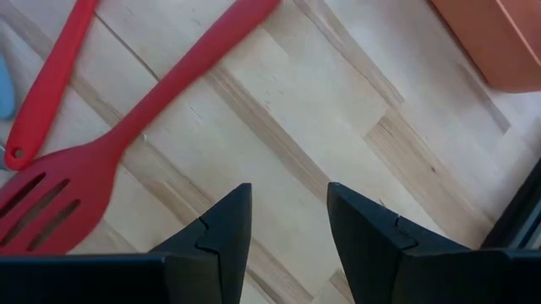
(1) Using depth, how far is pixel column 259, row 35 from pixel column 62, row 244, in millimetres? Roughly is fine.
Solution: About 194 mm.
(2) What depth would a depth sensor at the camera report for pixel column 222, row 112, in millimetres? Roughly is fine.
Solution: Approximately 200 mm.
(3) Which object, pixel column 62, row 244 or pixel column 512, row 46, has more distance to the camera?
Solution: I'd go with pixel column 512, row 46.
